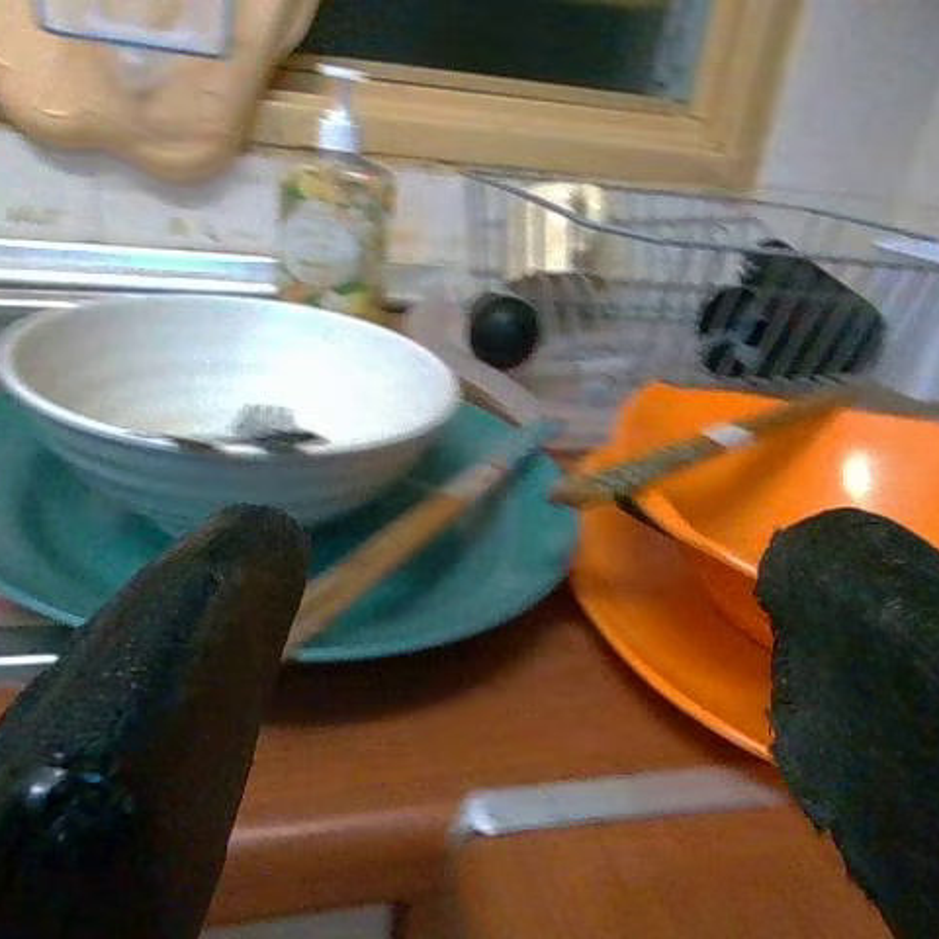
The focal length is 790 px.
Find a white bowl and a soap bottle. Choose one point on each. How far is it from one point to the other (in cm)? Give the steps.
White bowl: at (108, 372), depth ~ 32.7 cm
Soap bottle: at (333, 196), depth ~ 54.6 cm
Difference in the image plane ~ 15.6 cm
Depth difference = 54.6 - 32.7 = 21.9 cm
Total distance = sqrt(difference in the image plane**2 + depth difference**2) = sqrt(15.6**2 + 21.9**2) = 26.9 cm
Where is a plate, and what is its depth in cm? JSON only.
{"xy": [47, 538], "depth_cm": 26.9}
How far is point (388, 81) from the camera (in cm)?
70.6
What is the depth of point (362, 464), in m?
0.254
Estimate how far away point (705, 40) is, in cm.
74.4
